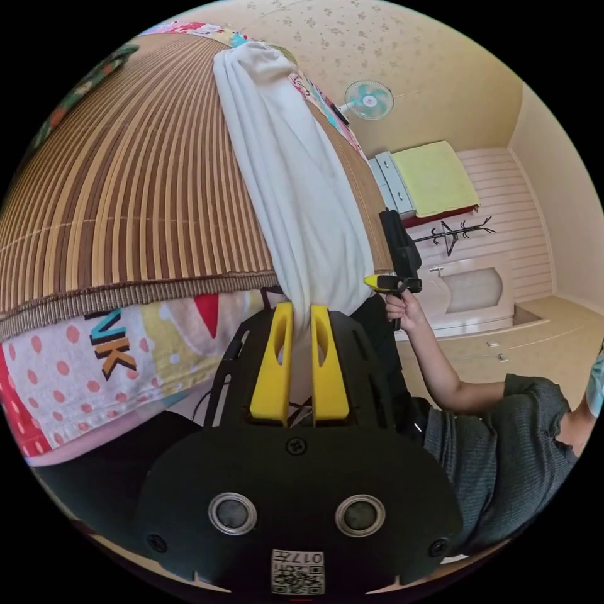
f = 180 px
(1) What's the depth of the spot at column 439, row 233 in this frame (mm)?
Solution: 1883
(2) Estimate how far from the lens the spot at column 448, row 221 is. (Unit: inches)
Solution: 69.9
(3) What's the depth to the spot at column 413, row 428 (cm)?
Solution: 30.3
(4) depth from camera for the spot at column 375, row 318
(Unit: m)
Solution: 0.577
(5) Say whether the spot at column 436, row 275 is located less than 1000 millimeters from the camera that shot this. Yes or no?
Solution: No
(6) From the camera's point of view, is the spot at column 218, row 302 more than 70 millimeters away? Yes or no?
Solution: Yes
